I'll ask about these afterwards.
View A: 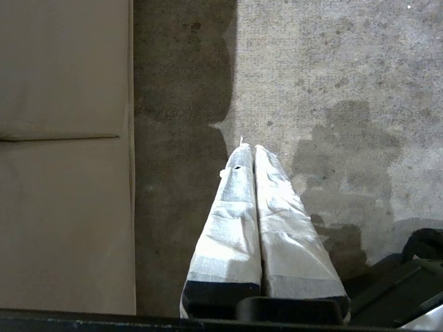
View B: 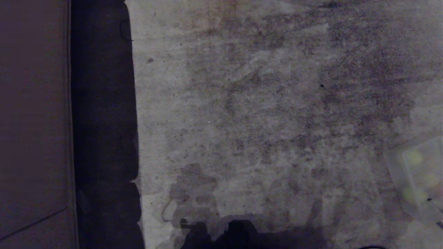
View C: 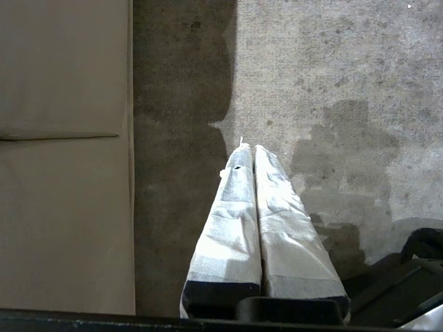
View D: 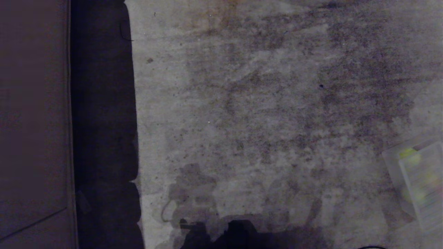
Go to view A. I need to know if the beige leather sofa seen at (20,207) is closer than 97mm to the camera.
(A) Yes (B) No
(B) No
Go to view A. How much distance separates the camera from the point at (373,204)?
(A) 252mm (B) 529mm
(B) 529mm
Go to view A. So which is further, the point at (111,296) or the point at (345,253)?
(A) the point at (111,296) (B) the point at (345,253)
(B) the point at (345,253)
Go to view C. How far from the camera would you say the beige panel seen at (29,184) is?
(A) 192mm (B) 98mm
(A) 192mm
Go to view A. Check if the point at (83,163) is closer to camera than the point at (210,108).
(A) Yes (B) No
(A) Yes
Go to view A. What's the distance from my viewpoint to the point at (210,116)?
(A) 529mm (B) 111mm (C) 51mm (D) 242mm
(A) 529mm
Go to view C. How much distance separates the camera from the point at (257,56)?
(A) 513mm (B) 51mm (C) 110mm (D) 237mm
(A) 513mm
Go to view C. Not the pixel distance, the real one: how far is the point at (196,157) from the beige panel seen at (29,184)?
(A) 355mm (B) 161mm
(A) 355mm
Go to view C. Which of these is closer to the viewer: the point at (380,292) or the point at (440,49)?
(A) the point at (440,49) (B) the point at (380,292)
(B) the point at (380,292)
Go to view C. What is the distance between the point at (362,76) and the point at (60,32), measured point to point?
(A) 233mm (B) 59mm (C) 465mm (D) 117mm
(C) 465mm
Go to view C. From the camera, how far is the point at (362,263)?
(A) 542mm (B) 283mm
(A) 542mm
